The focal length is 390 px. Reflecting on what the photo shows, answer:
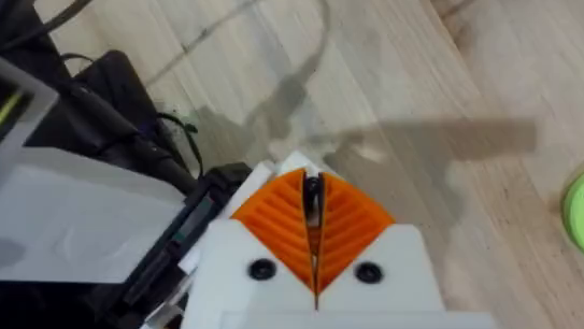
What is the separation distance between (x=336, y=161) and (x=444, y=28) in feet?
0.512

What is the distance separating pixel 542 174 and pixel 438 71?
12.9 cm

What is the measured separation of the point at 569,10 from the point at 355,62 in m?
0.184

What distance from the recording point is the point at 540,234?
34.4 centimetres

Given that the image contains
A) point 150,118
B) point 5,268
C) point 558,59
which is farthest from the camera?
point 150,118

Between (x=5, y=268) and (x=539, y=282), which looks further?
(x=539, y=282)

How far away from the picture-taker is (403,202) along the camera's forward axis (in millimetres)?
370

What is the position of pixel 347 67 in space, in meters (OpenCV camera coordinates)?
(0.053, -0.093, 0.371)

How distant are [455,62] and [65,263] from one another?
12.96 inches

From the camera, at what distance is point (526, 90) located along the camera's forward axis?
33.7cm

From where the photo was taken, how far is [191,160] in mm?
420

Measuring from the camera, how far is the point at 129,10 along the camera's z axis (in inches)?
16.57

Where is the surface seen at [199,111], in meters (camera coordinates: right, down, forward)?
(-0.096, -0.055, 0.412)

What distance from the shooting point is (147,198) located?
0.184 metres

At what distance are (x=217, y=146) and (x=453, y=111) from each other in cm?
23.3

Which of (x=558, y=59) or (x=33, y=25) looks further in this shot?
(x=33, y=25)

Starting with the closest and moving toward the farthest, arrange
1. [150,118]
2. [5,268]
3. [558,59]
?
[5,268] < [558,59] < [150,118]

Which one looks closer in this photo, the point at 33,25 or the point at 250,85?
the point at 250,85

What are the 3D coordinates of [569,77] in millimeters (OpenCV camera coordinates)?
(238, -74, 328)

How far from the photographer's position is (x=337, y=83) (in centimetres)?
37.5

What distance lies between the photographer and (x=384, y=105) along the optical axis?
36.6 centimetres

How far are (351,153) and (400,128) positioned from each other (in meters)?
0.052

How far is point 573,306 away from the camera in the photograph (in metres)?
0.343
